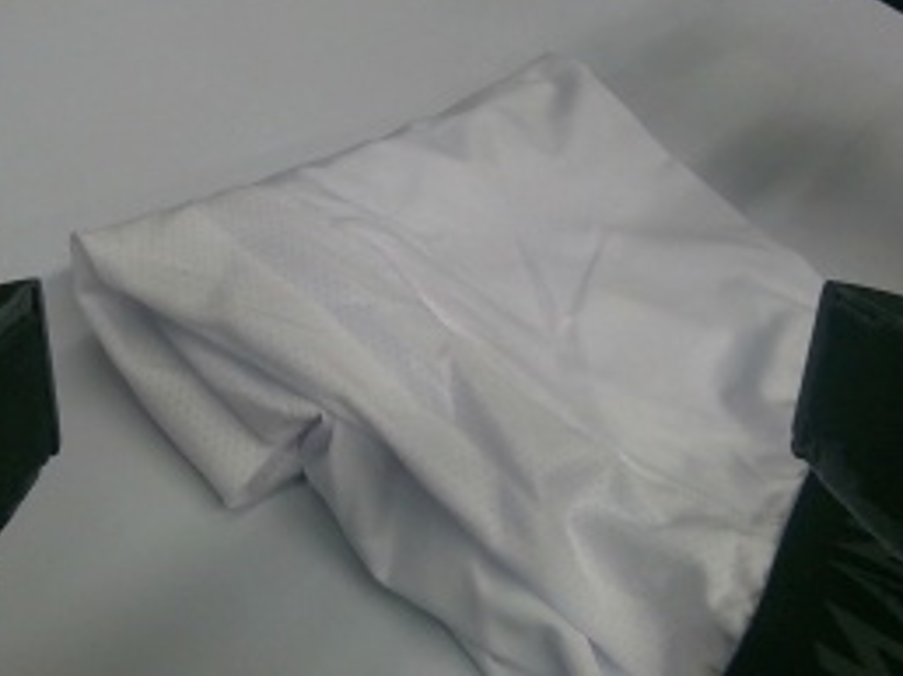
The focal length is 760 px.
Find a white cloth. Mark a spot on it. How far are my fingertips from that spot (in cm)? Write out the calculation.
Where the fingertips would meet: pixel (421, 306), depth ≈ 11.4 cm
White cloth: pixel (474, 323), depth ≈ 21.9 cm
Forward = object depth - fingertip depth = 21.9 - 11.4 = 10.5 cm
Right of the fingertips ≈ 2.4 cm
Down from the fingertips ≈ 1.2 cm
Distance = sqrt(forward^2 + right^2 + down^2) = sqrt(10.5^2 + 2.4^2 + 1.2^2) = 10.8 cm
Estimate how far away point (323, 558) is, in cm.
18.1
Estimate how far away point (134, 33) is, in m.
0.291
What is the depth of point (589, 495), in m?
0.178
